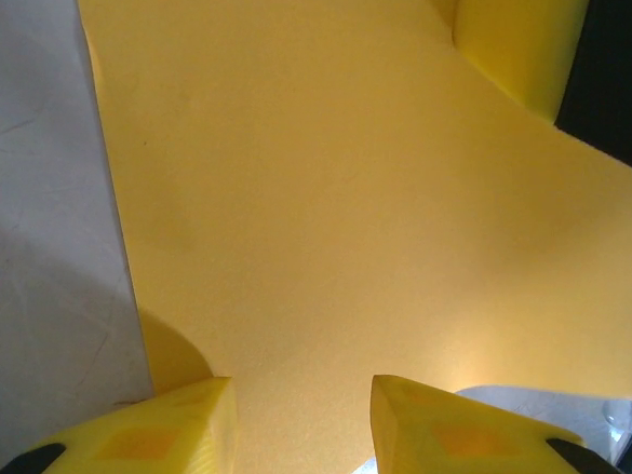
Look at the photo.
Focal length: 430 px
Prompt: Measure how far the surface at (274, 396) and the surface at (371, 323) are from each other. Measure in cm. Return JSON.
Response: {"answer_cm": 3.5}

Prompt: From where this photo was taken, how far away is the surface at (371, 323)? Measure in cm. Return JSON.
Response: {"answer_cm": 12.2}

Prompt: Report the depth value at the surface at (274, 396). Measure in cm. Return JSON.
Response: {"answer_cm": 10.2}

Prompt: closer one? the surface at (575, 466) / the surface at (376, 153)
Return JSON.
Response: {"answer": "surface at (575, 466)"}

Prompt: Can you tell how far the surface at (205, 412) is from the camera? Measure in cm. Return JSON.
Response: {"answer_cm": 7.2}

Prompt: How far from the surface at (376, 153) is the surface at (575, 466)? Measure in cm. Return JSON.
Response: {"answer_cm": 7.8}

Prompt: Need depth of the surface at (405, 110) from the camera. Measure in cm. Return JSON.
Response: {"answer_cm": 11.7}

